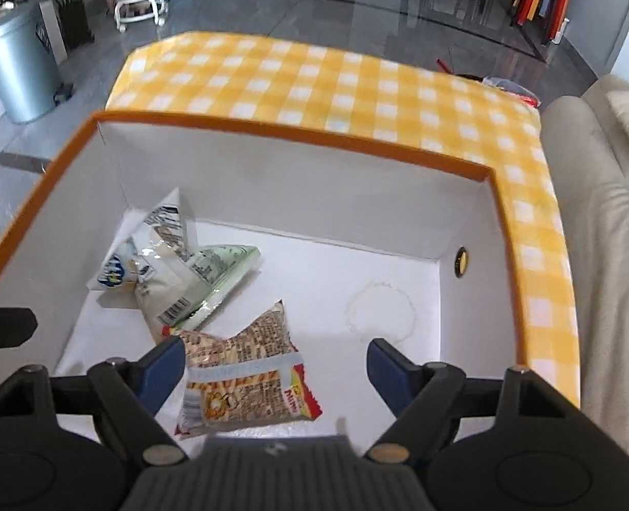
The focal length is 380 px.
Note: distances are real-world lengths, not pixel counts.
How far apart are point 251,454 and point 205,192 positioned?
0.894 feet

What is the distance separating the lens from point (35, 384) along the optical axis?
0.216 feet

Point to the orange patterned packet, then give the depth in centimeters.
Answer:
(242, 385), 21.9 centimeters

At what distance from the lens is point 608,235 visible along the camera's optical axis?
466 millimetres

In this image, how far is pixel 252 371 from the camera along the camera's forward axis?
22.3 cm

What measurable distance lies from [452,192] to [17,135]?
1385 millimetres

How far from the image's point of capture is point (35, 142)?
3.172ft

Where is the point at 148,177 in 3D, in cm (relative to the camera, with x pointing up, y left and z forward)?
(6.5, 13.6, 29.3)

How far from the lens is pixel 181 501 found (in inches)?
1.66

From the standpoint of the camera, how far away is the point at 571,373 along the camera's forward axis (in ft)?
0.931

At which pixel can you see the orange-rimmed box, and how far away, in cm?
[293,134], 24.3 cm

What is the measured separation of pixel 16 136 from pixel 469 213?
4.547ft

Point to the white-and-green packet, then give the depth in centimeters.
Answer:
(176,274), 24.6 centimeters

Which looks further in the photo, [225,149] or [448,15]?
[448,15]

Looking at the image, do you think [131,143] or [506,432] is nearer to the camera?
[506,432]

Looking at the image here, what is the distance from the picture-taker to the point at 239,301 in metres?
0.295

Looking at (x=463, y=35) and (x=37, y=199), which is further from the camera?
(x=463, y=35)

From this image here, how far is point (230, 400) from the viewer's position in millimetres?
216

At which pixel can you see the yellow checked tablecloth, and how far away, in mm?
(335,82), 490 mm

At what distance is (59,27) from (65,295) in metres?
1.699

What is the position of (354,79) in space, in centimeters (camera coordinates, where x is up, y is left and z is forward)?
(24.7, -6.0, 50.0)
